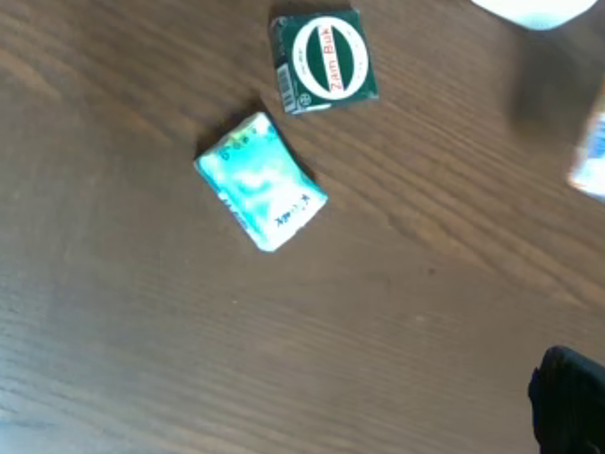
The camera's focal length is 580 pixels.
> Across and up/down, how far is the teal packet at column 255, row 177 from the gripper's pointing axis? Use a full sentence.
To line the gripper up with the teal packet at column 255, row 177 in its own frame, it should move 0.1 in right and 3.4 in down.
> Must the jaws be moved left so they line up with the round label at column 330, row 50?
No
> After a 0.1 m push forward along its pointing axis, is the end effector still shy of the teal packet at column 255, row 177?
Yes
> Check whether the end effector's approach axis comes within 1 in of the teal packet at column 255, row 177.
No
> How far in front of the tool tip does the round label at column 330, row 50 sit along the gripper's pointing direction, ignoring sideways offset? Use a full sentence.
Depth-wise, along the approach, the round label at column 330, row 50 lies in front of the fingers by 12.6 in.
